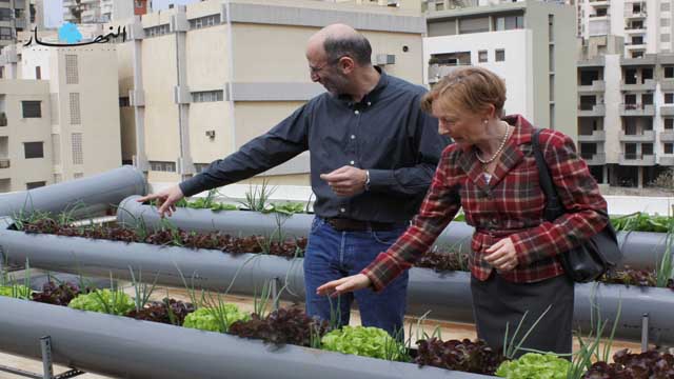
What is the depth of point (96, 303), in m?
3.377
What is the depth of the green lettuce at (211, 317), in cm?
297.1
